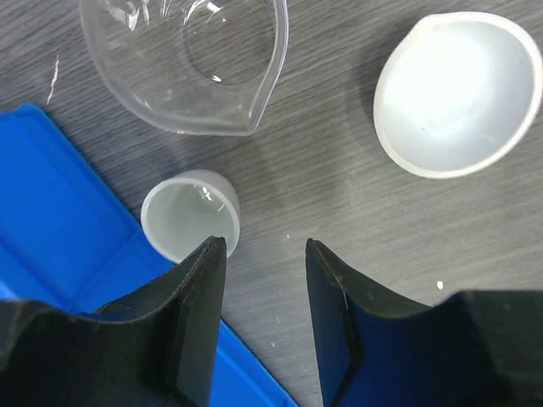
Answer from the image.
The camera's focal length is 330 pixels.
1. how far from the white round dish at (458, 89) are the gripper tips right now
(in millimeters)
108
2. Distance, please: fingertips to the small frosted cup at (189, 214). (in millimeters)
52
